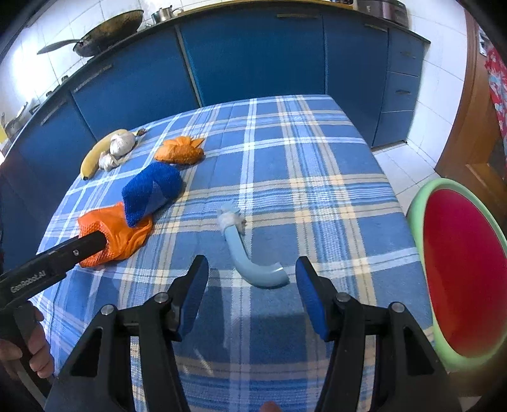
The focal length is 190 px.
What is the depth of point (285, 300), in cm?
11.6
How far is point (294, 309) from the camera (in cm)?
11.1
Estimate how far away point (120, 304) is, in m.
0.126
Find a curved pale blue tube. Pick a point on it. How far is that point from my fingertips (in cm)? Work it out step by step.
Where the fingertips would meet: pixel (253, 263), depth ≈ 12.9 cm
Curved pale blue tube: pixel (261, 276), depth ≈ 11.6 cm
Ahead = object depth - fingertip depth = 11.6 - 12.9 = -1.3 cm
Right of the fingertips ≈ 0.5 cm
Down from the fingertips ≈ 0.5 cm
Total distance = sqrt(ahead^2 + right^2 + down^2) = sqrt((-1.3)^2 + 0.5^2 + 0.5^2) = 1.5 cm
